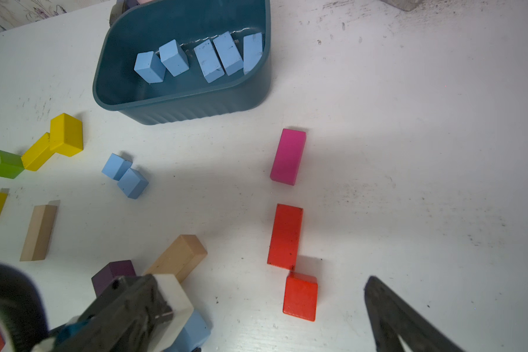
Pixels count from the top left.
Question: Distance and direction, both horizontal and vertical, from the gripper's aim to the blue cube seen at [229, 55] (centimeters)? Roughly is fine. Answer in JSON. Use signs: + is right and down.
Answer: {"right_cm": -5, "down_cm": -10}

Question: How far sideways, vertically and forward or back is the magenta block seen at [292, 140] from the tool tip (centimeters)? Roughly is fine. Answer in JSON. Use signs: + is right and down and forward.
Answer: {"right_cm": 4, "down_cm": -2, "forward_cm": 17}

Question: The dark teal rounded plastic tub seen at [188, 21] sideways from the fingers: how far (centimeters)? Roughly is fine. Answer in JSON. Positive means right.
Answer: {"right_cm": -12}

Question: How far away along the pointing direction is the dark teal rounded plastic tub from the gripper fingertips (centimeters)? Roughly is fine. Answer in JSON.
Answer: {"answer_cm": 31}

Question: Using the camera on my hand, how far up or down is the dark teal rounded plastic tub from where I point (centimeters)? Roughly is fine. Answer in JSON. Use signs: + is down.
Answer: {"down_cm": -15}

